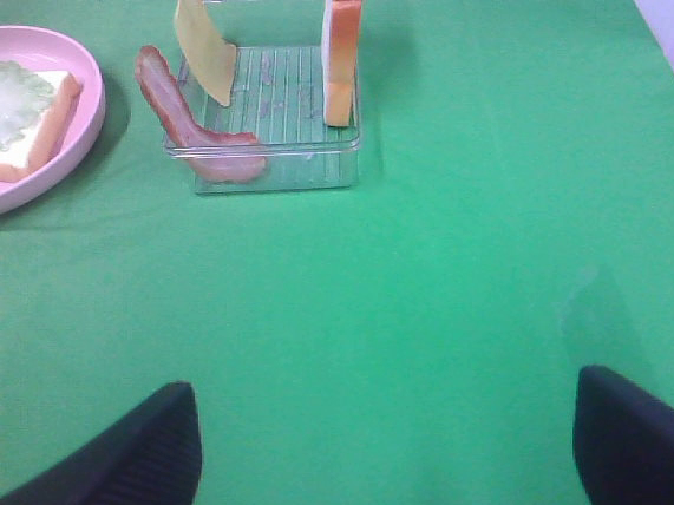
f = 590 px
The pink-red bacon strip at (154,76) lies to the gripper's left.
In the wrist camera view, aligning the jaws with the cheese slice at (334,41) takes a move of 0.022 m to the left and 0.068 m up.
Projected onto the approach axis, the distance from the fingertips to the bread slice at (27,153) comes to 0.331 m.
